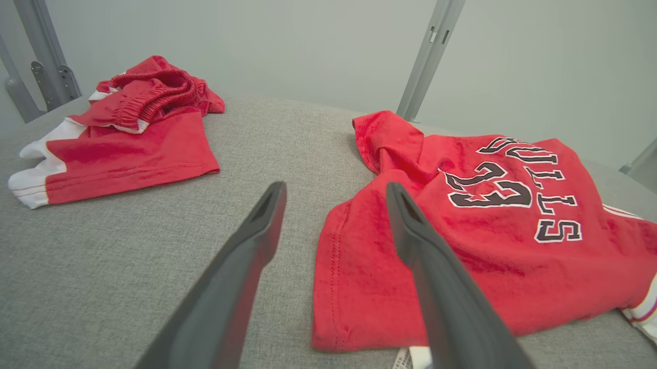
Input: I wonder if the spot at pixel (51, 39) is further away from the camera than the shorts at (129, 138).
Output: yes
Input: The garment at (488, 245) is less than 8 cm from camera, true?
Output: no
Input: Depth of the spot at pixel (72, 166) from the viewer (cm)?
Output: around 20.8 cm
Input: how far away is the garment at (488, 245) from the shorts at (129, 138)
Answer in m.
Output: around 0.334 m
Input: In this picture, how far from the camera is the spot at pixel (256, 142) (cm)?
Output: around 29.2 cm
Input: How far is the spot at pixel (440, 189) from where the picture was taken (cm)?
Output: around 25.2 cm
